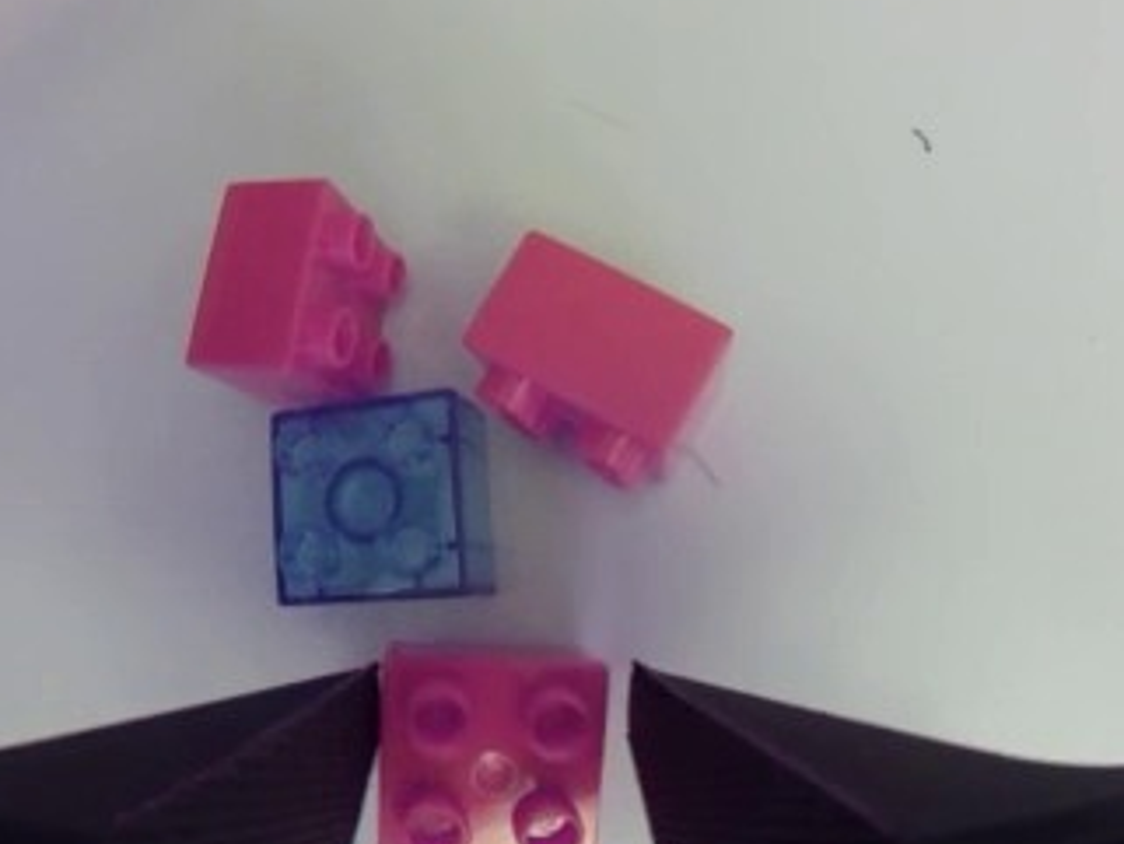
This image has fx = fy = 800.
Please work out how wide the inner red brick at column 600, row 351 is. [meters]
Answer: 0.031 m
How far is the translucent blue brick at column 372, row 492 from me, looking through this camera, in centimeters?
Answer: 11.8 cm
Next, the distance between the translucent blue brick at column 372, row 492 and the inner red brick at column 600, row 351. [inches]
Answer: 1.6 in
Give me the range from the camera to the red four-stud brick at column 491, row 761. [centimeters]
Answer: 12.9 cm
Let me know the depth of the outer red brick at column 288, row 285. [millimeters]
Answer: 112 mm
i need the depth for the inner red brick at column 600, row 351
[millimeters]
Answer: 102 mm
